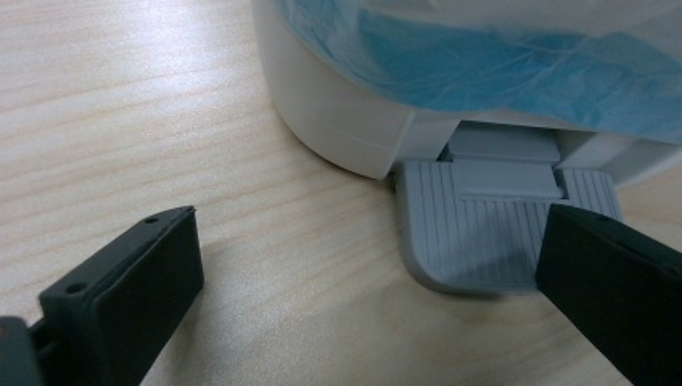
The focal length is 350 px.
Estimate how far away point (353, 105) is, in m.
0.086
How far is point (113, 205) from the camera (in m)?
0.107
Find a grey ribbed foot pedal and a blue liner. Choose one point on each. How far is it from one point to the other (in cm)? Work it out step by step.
Grey ribbed foot pedal: pixel (475, 234), depth ≈ 9.2 cm
Blue liner: pixel (513, 73), depth ≈ 6.5 cm
Offset in the image plane ≈ 3.4 cm
Depth offset = 9.2 - 6.5 = 2.7 cm
Distance = √(offset in the image plane² + depth offset²) = √(3.4² + 2.7²) = 4.3 cm
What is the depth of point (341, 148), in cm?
10.5
